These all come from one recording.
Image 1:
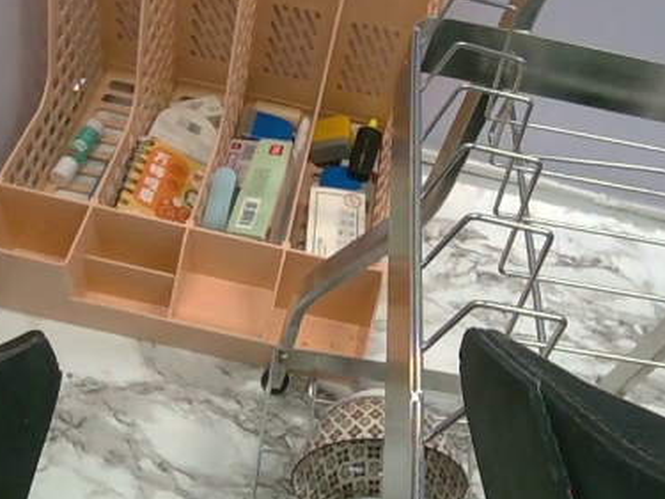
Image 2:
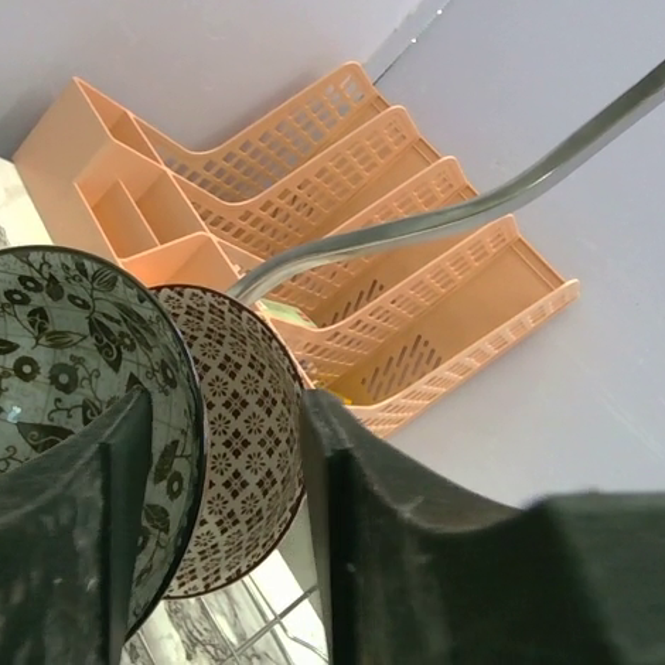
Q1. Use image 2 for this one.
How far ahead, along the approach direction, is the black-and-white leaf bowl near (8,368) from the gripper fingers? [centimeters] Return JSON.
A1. {"estimate_cm": 3}

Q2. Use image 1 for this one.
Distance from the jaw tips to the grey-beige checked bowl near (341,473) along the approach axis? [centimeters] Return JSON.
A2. {"estimate_cm": 9}

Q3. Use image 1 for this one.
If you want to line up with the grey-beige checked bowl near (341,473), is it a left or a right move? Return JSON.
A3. {"estimate": "right"}

